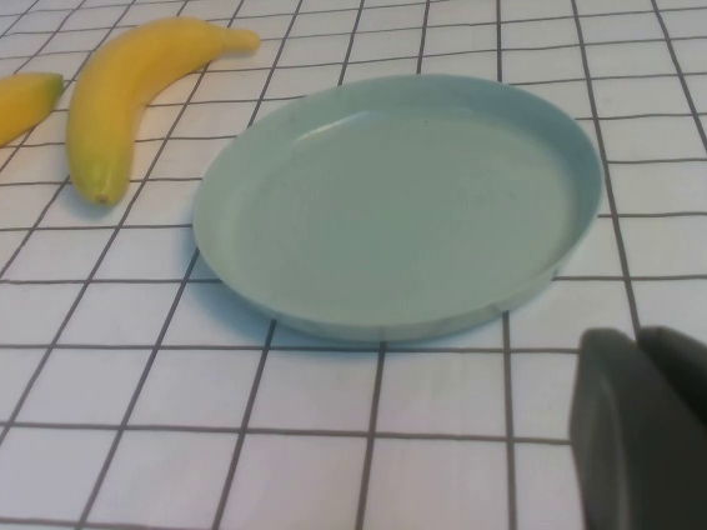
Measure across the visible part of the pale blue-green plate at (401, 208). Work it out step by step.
Actual size ≈ 18.6 cm
Edges: (196, 237), (601, 179)
Apparent size = √((601 - 196)² + (237 - 179)²) = 409 px
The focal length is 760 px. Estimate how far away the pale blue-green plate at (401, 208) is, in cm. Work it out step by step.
Distance from the camera = focal length · actual size / apparent size = 760 · 18.6 / 409 = 34.6 cm
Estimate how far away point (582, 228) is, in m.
0.33
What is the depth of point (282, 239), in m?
0.36
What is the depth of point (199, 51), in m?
0.49
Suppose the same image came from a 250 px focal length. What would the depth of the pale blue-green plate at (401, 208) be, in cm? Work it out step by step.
Distance from the camera = focal length · actual size / apparent size = 250 · 18.6 / 409 = 11.4 cm
